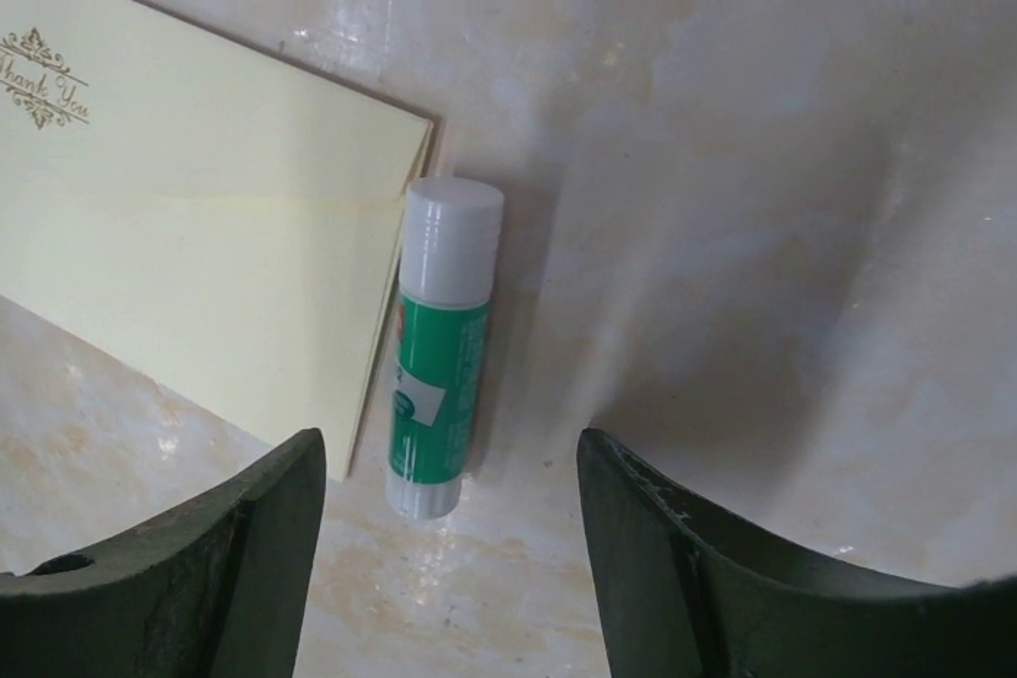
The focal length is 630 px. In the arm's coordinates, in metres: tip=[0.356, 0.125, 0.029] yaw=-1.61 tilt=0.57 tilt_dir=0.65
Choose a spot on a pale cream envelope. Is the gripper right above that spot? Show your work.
Pale cream envelope: pixel (136, 173)
Spot straight below the gripper: (452, 440)
Gap right in the picture ≈ -0.098 m
Gap up in the picture ≈ 0.053 m
Picture right, in the arm's axes = (cos(yaw), sin(yaw)) = (cos(-1.61), sin(-1.61)) = (-0.039, -0.999)
Picture up, in the arm's axes = (-sin(yaw), cos(yaw)) = (0.999, -0.039)
Move = gap right × picture right + gap up × picture up = -0.098 × (-0.039, -0.999) + 0.053 × (0.999, -0.039) = (0.057, 0.096) m
Target = tip + move = (0.356, 0.125) + (0.057, 0.096) = (0.413, 0.221) m
Length of the move = √(0.057² + 0.096²) = 0.112 m
Lined up (within 0.02 m)? 0.112 ≥ 0.02, so no
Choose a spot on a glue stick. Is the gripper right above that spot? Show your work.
Glue stick: pixel (453, 214)
Spot straight below the gripper: (452, 440)
Gap right in the picture ≈ 0.001 m
Gap up in the picture ≈ 0.053 m
Picture right, in the arm's axes = (cos(yaw), sin(yaw)) = (cos(-1.61), sin(-1.61)) = (-0.039, -0.999)
Picture up, in the arm's axes = (-sin(yaw), cos(yaw)) = (0.999, -0.039)
Move = gap right × picture right + gap up × picture up = 0.001 × (-0.039, -0.999) + 0.053 × (0.999, -0.039) = (0.053, -0.003) m
Target = tip + move = (0.356, 0.125) + (0.053, -0.003) = (0.409, 0.122) m
Length of the move = √(0.053² + (-0.003)²) = 0.053 m
Lined up (within 0.02 m)? 0.053 ≥ 0.02, so no
